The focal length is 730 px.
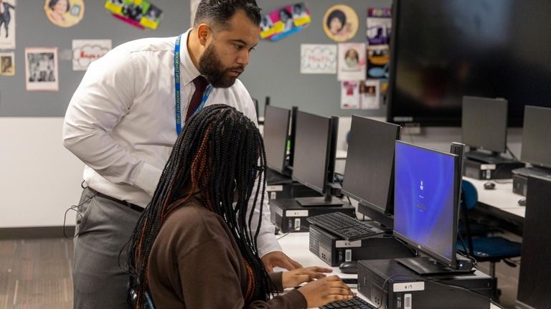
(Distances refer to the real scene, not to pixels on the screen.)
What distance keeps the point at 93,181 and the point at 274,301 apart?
839 millimetres

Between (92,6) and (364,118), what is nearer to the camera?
(364,118)

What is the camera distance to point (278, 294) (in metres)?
2.00

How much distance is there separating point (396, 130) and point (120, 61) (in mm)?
1006

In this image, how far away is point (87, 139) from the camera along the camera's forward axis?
7.04ft

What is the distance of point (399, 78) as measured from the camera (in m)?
6.02

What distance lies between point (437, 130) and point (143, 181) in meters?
4.51

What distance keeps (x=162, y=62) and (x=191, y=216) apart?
2.76ft

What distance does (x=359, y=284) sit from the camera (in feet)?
7.77

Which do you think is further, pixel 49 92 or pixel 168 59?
pixel 49 92

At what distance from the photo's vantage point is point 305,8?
5.99 metres

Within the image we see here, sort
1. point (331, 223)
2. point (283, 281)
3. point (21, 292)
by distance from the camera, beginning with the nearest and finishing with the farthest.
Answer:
point (283, 281) < point (331, 223) < point (21, 292)

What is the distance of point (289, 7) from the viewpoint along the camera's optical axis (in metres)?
5.96

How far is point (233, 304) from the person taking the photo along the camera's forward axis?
5.13 ft

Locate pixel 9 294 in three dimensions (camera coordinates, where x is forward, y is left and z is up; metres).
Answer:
(4.35, 1.57, -0.83)

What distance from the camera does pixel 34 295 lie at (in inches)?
171

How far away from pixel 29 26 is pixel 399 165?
3.93m

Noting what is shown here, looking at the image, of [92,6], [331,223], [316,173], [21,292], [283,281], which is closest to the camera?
[283,281]

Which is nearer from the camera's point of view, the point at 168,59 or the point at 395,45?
the point at 168,59

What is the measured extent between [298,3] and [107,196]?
398 centimetres

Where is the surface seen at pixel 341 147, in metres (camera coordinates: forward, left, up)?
(6.14, -0.55, 0.06)

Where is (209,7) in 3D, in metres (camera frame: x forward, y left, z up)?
(2.18, 0.20, 0.44)

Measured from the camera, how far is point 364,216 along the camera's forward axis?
3.27 meters
